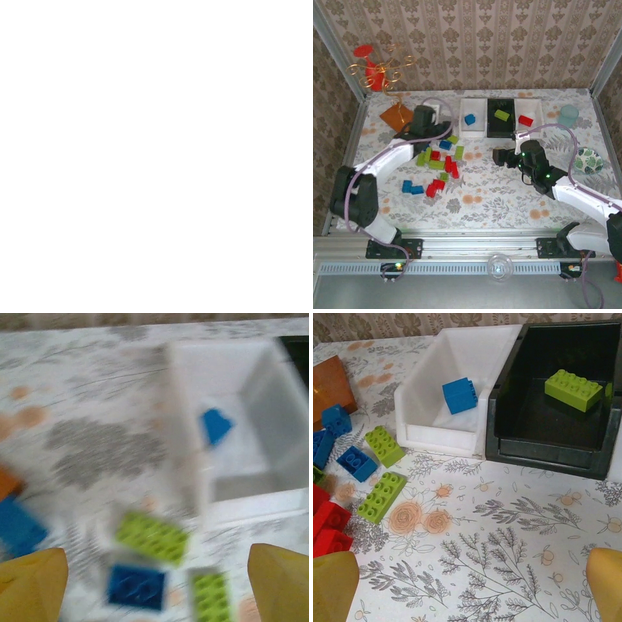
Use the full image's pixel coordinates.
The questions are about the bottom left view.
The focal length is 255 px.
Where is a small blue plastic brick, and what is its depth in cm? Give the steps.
Pixel: (135, 586)
Endpoints: (108, 583), (164, 591)
Size in the image = sqrt((164 - 108)**2 + (591 - 583)**2) = 57 px
True size ~ 4.6 cm
Depth = focal length * true size / size in the image = 255 * 4.6 / 57 = 20.6 cm
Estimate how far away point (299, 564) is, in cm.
7.3
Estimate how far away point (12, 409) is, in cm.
29.0
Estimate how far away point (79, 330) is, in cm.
35.7
